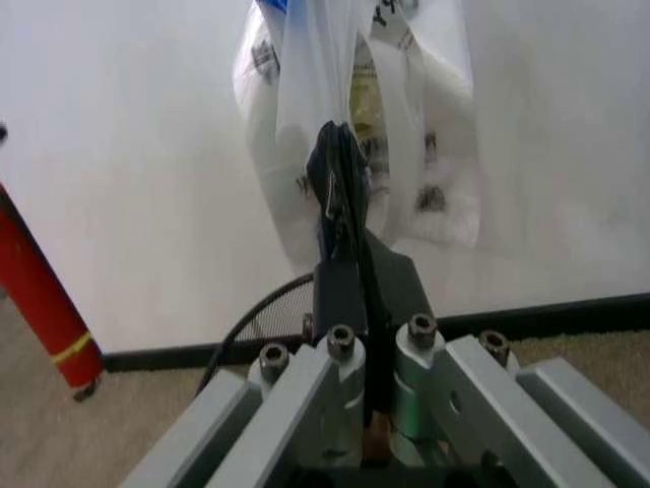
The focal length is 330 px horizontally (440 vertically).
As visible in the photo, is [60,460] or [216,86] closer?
[216,86]

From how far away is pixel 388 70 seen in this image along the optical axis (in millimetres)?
411

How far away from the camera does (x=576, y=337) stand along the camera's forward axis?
20.96 inches

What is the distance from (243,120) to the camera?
0.529m

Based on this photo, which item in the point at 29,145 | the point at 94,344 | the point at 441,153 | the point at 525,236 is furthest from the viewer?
the point at 94,344

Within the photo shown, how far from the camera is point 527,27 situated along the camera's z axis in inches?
15.85

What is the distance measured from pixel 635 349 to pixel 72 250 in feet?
3.537

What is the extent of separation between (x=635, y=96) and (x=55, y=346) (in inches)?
47.89

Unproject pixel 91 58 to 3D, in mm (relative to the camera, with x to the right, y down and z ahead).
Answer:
(-385, -238, 550)

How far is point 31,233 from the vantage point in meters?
0.759

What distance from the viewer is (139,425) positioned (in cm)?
72.0

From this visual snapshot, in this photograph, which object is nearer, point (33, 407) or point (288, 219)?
point (288, 219)

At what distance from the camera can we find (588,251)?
48.9cm

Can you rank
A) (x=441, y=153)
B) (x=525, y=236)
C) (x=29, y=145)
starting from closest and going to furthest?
(x=441, y=153) → (x=525, y=236) → (x=29, y=145)

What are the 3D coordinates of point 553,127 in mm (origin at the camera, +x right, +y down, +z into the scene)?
(312, -120, 437)

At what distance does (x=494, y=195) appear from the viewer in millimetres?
487

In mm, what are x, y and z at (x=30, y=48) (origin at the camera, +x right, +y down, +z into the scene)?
(-503, -258, 569)

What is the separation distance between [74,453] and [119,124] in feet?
1.814

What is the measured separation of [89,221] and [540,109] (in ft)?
2.732

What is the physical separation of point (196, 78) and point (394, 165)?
0.328m

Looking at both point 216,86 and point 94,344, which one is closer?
point 216,86

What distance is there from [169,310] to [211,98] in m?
0.397

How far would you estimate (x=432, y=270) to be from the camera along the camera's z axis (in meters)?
0.555
